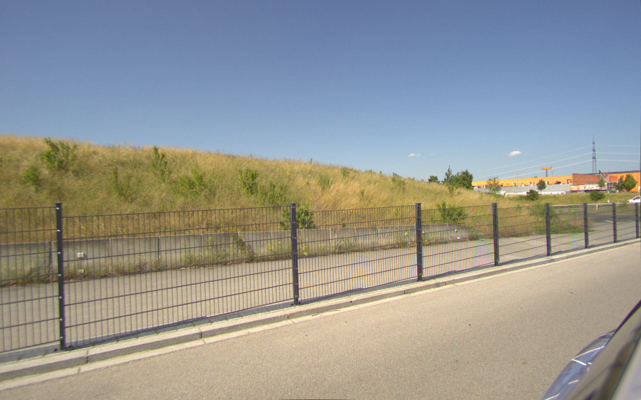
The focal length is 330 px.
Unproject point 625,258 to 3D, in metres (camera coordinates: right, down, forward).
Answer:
(7.78, 1.51, 8.33)

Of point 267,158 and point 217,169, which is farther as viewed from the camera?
point 267,158

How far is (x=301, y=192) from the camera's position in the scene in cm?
1863

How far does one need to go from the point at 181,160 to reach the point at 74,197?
804cm

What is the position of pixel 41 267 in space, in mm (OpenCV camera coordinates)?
(-5495, 1374, 6639)

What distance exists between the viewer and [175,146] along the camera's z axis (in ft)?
79.0

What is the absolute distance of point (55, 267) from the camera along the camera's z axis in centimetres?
679

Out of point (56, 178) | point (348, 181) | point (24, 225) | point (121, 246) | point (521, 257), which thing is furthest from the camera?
point (348, 181)

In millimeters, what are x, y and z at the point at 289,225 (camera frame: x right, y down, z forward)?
(-975, 1054, 12215)

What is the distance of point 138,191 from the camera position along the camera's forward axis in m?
13.7

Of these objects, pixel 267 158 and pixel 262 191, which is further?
pixel 267 158

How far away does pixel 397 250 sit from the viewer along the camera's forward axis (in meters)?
11.0

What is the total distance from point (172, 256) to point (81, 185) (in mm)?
7623

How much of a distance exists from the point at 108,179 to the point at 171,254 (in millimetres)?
8761

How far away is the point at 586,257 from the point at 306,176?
16.8 metres

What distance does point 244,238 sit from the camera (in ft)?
30.1

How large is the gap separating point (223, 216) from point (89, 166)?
27.6 feet

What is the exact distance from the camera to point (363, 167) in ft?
116

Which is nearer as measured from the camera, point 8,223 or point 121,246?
point 121,246

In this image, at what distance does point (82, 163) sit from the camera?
1555 cm

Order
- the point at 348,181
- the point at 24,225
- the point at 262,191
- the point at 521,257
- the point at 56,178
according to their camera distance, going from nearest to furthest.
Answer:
the point at 521,257 < the point at 24,225 < the point at 56,178 < the point at 262,191 < the point at 348,181

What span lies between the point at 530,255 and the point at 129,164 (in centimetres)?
1801

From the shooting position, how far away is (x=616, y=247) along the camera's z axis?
34.0 feet
